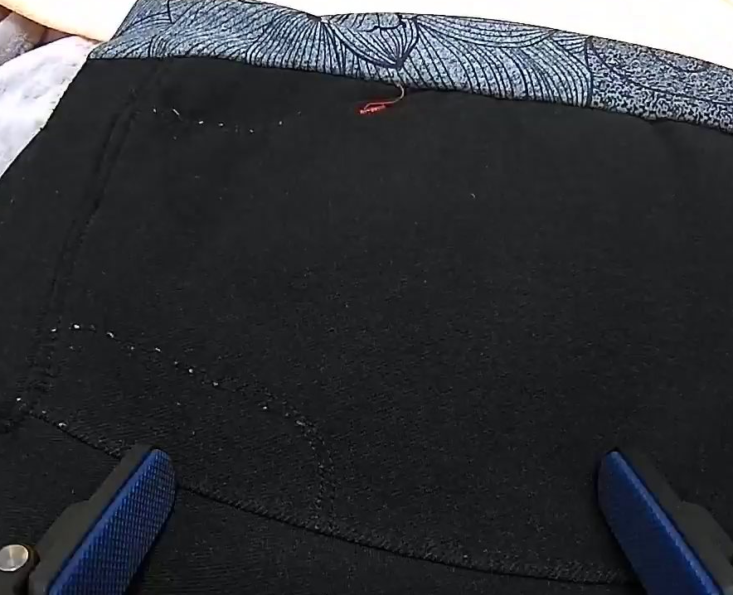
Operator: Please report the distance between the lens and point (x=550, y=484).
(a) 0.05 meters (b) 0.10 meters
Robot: b
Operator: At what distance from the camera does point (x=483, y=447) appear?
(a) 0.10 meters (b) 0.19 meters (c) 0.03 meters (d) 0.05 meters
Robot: a
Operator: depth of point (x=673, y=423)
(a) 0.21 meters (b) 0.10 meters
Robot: b
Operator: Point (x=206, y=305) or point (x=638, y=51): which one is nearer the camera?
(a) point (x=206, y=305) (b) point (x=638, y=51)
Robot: a
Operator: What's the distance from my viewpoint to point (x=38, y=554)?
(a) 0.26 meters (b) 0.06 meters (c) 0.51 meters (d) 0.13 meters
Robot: b
